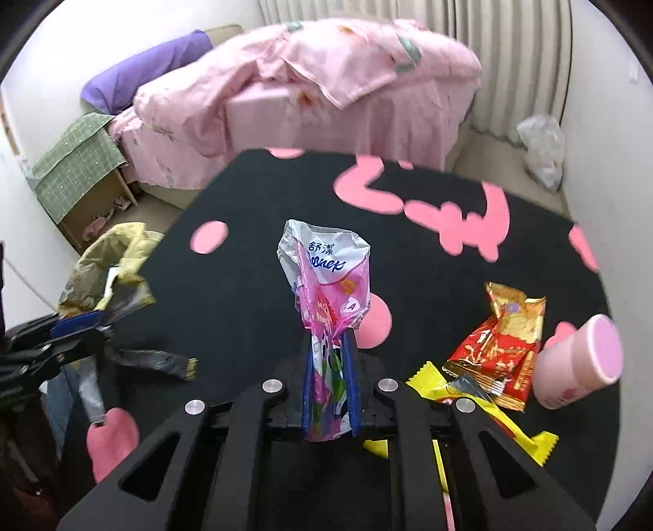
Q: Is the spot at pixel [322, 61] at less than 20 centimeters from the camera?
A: No
